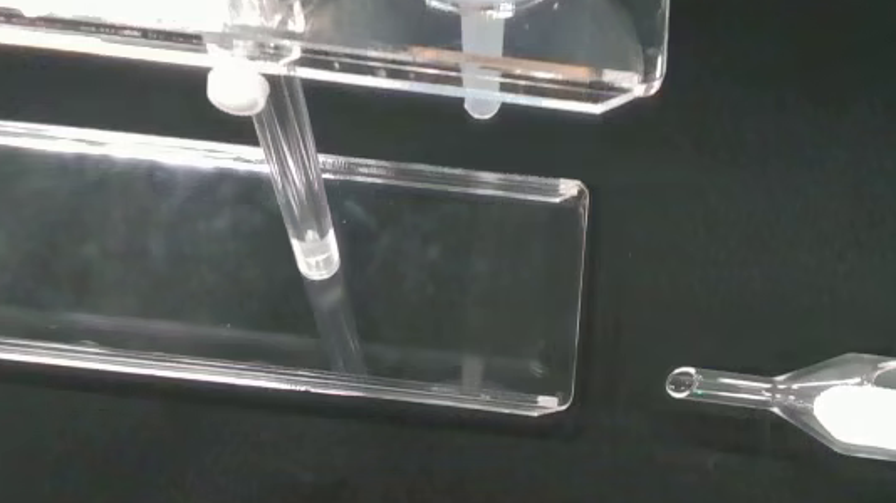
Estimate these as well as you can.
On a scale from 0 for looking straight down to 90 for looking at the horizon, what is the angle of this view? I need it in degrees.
28

